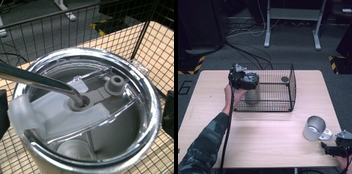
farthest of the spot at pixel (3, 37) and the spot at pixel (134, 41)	spot at pixel (3, 37)
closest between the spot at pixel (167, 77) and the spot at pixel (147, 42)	spot at pixel (167, 77)
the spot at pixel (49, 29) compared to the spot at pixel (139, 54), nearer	spot at pixel (139, 54)
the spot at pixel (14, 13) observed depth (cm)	172.6
